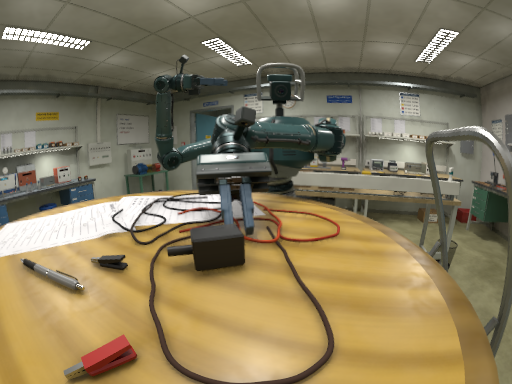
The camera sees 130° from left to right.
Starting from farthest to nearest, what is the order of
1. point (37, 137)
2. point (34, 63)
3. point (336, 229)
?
point (37, 137), point (34, 63), point (336, 229)

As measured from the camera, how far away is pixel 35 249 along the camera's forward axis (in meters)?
0.202

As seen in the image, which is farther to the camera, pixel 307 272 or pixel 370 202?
pixel 370 202

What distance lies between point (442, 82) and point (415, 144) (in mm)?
1452

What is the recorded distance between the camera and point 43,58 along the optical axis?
5.565ft

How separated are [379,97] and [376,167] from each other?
137.5cm

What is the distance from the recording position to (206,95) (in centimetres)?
467.9

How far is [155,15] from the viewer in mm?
1685

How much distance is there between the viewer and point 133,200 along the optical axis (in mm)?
466

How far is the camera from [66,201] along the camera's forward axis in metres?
2.860

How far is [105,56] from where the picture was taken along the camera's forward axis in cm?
234.3

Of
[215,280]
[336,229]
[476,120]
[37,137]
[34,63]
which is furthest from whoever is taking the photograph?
[476,120]

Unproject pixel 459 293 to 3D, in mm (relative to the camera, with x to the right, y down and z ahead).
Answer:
(180, 90, 128)

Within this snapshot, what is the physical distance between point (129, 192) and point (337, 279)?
5.173 m

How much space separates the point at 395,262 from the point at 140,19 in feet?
9.134

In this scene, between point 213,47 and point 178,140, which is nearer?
point 213,47

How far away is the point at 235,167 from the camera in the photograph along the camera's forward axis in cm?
33.0

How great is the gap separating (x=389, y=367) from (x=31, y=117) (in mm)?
4642

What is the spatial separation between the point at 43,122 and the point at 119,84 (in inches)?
70.08

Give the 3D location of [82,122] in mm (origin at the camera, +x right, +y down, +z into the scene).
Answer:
(-3364, -1347, 3344)

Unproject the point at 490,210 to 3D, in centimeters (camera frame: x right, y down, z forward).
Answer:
(353.0, 27.8, 208.3)

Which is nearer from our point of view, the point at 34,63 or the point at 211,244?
the point at 211,244

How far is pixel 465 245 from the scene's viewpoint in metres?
2.180
